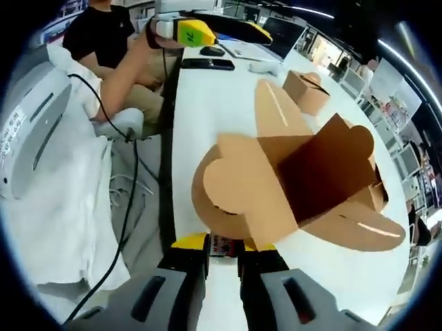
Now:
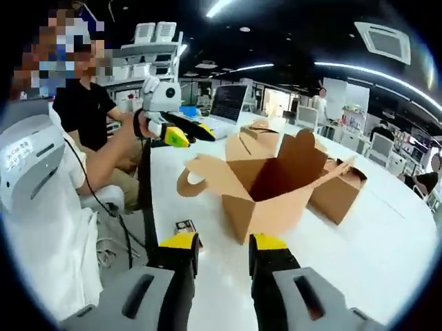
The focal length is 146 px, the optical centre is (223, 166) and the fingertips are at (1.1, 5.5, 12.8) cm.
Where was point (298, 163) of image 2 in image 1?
[342, 163]
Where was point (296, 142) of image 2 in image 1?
[349, 135]
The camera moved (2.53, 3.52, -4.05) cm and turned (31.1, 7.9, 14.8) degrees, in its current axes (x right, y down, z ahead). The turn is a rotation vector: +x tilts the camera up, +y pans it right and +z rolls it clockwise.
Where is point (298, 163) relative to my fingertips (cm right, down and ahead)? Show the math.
Same point in image 1: (342, 163)
Lens distortion: too large to triangulate
Depth by eye ≈ 18.9 cm
Right of the camera ≈ 10.8 cm
Down from the camera ≈ -0.4 cm
Offset = (right, down, depth) - fingertips = (10.8, -0.4, 18.9) - (1.1, 5.5, 12.8) = (9.7, -5.9, 6.1) cm
Is that point where the fingertips would close? no
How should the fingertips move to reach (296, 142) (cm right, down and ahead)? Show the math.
Same point in image 1: (349, 135)
Lens distortion: too large to triangulate
Depth by eye ≈ 19.5 cm
Right of the camera ≈ 10.9 cm
Down from the camera ≈ -3.6 cm
Offset = (right, down, depth) - fingertips = (10.9, -3.6, 19.5) - (1.1, 5.5, 12.8) = (9.8, -9.1, 6.7) cm
Is that point where the fingertips would close? no
